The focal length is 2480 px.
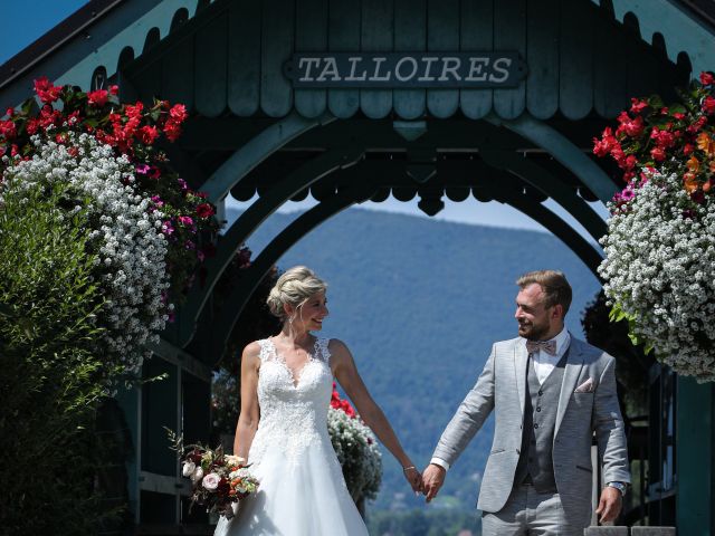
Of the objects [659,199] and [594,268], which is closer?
[659,199]

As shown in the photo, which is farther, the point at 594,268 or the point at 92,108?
the point at 594,268

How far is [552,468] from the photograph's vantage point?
11556 mm

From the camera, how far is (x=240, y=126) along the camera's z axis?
1931cm

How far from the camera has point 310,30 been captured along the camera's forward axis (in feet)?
57.8

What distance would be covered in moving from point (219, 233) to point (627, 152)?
7.58 metres

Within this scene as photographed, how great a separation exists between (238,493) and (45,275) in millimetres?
1701

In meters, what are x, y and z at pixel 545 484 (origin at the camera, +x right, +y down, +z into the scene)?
(0.87, 1.00, 11.52)

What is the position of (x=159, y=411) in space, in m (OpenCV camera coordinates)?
(-1.65, 1.19, 20.60)

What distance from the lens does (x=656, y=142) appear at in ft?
49.5

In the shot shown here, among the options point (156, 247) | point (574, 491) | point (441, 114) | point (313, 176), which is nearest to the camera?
point (574, 491)

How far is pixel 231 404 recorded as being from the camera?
26183 mm

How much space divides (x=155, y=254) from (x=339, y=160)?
649 cm

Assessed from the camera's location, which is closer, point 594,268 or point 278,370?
point 278,370

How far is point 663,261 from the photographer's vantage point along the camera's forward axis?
47.2 ft

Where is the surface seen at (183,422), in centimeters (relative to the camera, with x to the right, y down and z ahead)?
(-166, 148, 2375)

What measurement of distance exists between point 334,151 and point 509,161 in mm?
1540

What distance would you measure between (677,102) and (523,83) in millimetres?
1102

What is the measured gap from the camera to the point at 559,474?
11.4m

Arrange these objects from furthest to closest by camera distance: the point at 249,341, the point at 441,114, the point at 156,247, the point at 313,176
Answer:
the point at 249,341
the point at 313,176
the point at 441,114
the point at 156,247

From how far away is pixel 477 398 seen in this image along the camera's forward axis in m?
12.1

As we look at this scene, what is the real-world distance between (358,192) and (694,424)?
26.1 ft

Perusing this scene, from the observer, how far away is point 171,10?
635 inches
